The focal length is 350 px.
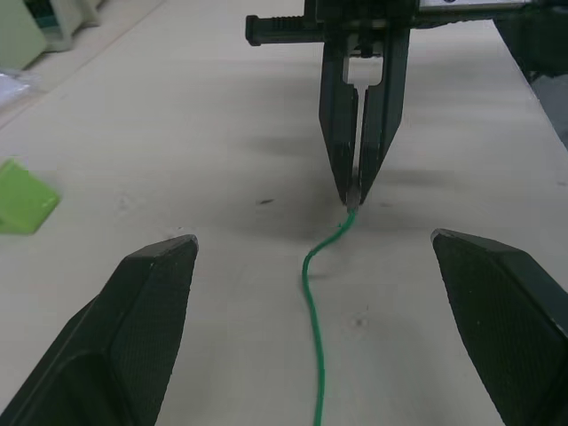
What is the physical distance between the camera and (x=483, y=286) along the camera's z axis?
0.076 metres

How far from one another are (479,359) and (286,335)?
70 mm

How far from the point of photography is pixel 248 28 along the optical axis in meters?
0.175

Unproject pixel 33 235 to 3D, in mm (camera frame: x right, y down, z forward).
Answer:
(-139, 13, 192)

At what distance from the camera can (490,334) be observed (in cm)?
7.4

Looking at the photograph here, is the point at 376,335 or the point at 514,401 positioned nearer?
the point at 514,401

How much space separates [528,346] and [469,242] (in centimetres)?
2.7

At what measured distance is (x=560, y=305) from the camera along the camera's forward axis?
0.198 feet

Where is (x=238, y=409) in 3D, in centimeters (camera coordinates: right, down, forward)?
(-1.5, 6.4, 11.2)

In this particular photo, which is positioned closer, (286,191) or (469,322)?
(469,322)

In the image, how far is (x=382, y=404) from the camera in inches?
4.35

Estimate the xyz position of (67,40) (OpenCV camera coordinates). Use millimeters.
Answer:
(-240, -191, 382)

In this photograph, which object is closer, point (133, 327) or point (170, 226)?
point (133, 327)

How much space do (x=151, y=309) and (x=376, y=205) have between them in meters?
0.126

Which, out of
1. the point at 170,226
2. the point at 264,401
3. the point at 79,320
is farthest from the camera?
the point at 170,226

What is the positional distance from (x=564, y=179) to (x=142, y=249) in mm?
204

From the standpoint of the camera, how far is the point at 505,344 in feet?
0.225

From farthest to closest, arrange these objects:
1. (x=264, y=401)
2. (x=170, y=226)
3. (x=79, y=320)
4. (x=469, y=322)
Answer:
1. (x=170, y=226)
2. (x=264, y=401)
3. (x=469, y=322)
4. (x=79, y=320)

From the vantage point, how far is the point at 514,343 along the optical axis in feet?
0.216

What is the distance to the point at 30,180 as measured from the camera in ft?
0.635

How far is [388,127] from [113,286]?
0.113 meters

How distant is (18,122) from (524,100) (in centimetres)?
38.3

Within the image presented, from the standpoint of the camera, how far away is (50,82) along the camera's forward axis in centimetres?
32.9
